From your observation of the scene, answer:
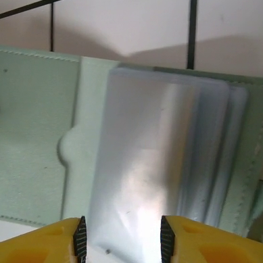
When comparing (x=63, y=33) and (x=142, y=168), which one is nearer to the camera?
(x=142, y=168)

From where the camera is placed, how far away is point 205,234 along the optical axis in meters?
0.075

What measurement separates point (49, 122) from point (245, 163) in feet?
0.340

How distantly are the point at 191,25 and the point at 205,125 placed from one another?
0.049 m

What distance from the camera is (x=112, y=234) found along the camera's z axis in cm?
13.0

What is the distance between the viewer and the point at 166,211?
114 mm

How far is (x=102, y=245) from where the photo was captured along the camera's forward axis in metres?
0.135

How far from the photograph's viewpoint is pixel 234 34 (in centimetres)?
11.6

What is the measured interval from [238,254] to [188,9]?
0.345 ft

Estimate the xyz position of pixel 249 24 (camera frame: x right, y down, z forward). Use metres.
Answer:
(0.048, -0.044, 0.112)

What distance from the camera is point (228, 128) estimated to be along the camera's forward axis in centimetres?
11.2

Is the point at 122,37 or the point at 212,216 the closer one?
the point at 212,216

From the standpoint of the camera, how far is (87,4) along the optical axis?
16.0 centimetres

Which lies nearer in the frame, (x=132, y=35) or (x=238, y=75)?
(x=238, y=75)

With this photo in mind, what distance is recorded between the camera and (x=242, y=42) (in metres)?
0.114

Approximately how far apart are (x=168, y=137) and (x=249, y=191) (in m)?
0.041

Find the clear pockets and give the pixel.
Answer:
[151,169]

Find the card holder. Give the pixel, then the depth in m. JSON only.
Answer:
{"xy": [23, 149], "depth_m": 0.156}

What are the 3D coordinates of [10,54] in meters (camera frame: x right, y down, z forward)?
(-0.070, -0.044, 0.150)
